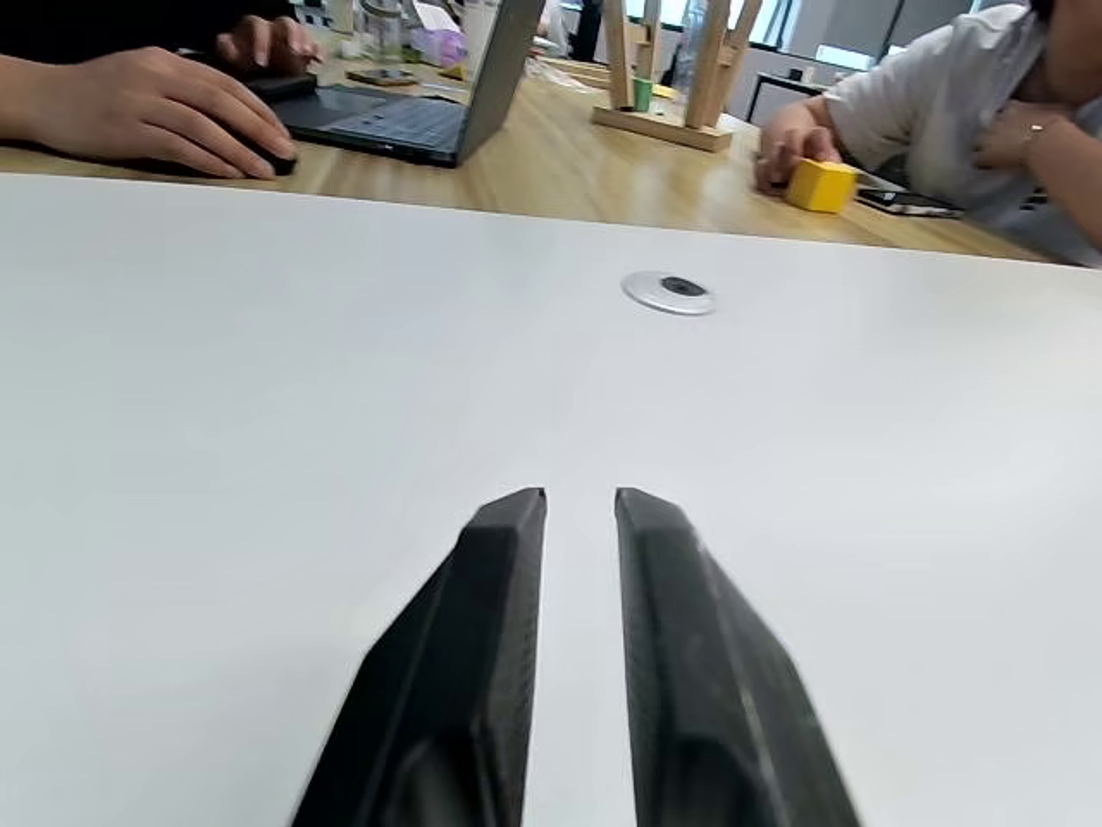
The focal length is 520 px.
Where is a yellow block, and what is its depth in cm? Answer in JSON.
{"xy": [823, 185], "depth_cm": 55.2}
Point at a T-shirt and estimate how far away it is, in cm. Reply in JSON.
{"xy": [927, 102], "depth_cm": 68.5}
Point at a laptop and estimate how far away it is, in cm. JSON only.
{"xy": [369, 130], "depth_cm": 46.2}
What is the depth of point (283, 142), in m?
0.366
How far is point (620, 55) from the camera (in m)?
0.692
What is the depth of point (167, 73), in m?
0.332
